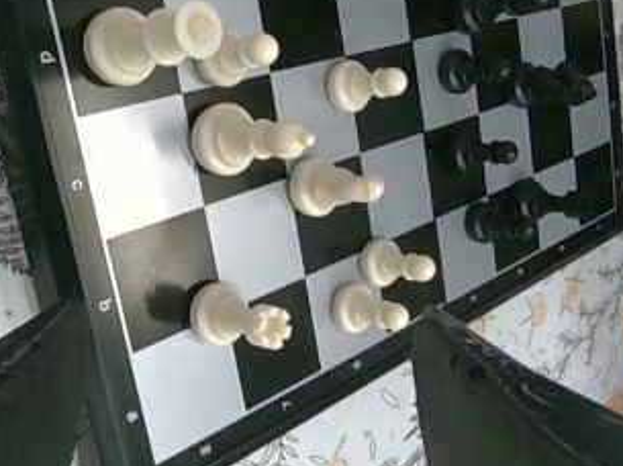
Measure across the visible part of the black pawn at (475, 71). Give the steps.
Real size ≈ 2.6 cm
Edges: (438, 71), (513, 71)
Size in the image = 513 − 438 = 75 px
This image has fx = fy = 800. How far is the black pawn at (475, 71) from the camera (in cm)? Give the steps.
Depth = focal length × real size ÷ size in the image = 800 × 2.6 ÷ 75 = 27.7 cm
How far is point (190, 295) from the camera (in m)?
0.221
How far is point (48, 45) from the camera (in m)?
0.190
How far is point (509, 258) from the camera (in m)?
0.317
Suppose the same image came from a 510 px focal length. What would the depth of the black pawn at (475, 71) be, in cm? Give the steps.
Depth = focal length × real size ÷ size in the image = 510 × 2.6 ÷ 75 = 17.7 cm
